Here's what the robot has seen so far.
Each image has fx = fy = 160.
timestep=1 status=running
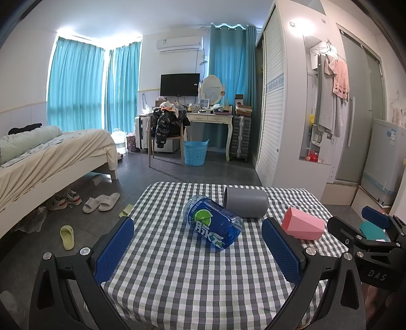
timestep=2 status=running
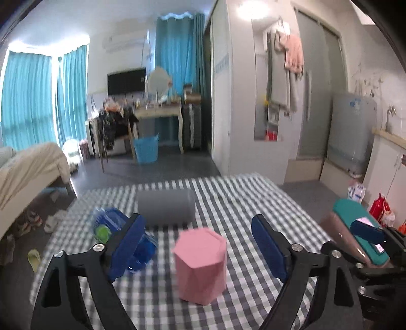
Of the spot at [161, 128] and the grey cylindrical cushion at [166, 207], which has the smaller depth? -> the grey cylindrical cushion at [166, 207]
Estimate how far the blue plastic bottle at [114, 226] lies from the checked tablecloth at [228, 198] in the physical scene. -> around 26.1 cm
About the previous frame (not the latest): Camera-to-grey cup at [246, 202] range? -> around 33.2 cm
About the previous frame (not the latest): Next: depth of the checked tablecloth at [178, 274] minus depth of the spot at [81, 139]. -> around -88.1 cm
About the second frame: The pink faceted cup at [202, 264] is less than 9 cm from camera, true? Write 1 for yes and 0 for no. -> 0
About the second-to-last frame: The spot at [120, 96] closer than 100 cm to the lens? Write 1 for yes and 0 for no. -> 0
